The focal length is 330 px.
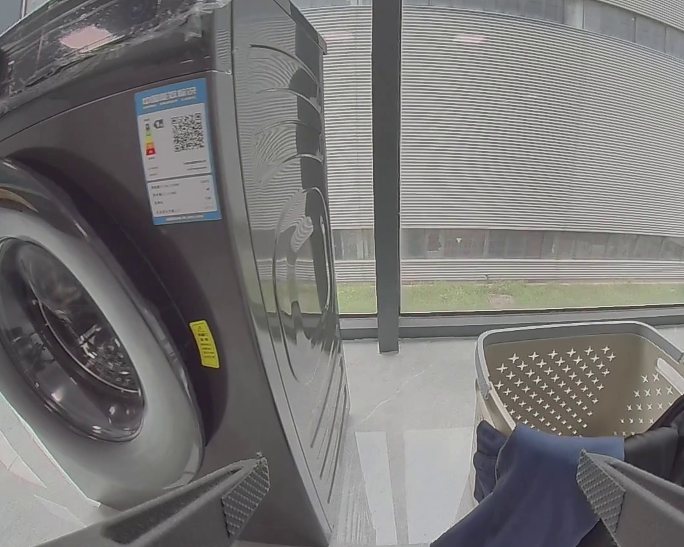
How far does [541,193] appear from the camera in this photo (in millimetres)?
945

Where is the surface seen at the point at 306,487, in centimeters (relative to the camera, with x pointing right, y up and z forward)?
(-6.1, -29.6, 41.7)

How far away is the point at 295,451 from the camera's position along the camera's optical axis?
389 millimetres

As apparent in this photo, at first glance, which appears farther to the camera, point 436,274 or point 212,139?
point 436,274

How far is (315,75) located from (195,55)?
1.094 ft

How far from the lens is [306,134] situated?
47.2 centimetres

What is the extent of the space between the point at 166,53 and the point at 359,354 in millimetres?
976

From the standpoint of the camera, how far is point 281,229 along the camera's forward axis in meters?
0.381

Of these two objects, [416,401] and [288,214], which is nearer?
[288,214]

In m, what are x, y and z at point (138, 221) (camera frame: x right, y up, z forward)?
(-0.181, 0.047, 0.280)

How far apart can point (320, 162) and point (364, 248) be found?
0.533m

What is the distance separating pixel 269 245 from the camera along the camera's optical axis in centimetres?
34.4

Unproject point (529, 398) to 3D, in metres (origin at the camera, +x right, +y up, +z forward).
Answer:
(0.359, -0.246, 0.553)

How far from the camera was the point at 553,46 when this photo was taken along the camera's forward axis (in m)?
0.759

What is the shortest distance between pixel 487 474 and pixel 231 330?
381mm

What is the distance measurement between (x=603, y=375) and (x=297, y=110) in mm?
720

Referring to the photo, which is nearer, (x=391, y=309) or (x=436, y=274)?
(x=391, y=309)

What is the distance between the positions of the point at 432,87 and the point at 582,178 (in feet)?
1.897

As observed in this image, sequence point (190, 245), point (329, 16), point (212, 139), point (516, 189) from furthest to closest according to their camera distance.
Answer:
point (516, 189), point (329, 16), point (190, 245), point (212, 139)

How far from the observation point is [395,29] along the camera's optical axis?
702mm

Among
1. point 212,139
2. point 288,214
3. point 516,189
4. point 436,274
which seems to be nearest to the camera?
point 212,139

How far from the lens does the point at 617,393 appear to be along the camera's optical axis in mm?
507

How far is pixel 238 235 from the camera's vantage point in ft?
0.926
